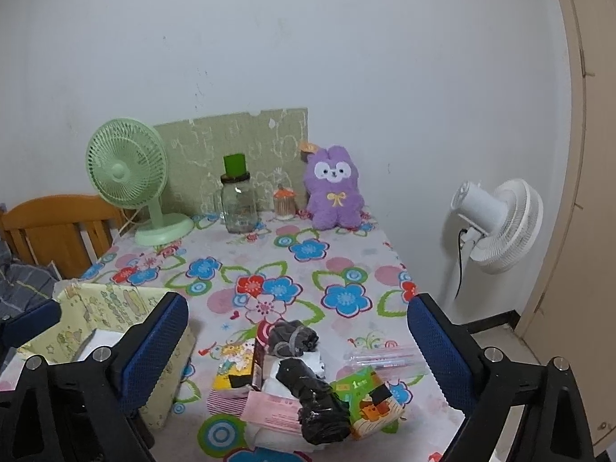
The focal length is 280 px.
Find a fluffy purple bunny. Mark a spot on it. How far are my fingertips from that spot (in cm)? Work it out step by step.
Where the fingertips would meet: at (299, 294), depth ≈ 12.9 cm
Fluffy purple bunny: at (330, 176), depth ≈ 66.2 cm
Ahead = object depth - fingertip depth = 66.2 - 12.9 = 53.3 cm
Right of the fingertips ≈ 7.9 cm
Down from the fingertips ≈ -13.7 cm
Straight-line distance = √(ahead² + right² + down²) = √(53.3² + 7.9² + (-13.7)²) = 55.6 cm
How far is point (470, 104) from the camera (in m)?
0.676
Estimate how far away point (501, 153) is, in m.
0.733
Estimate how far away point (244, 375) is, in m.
0.266
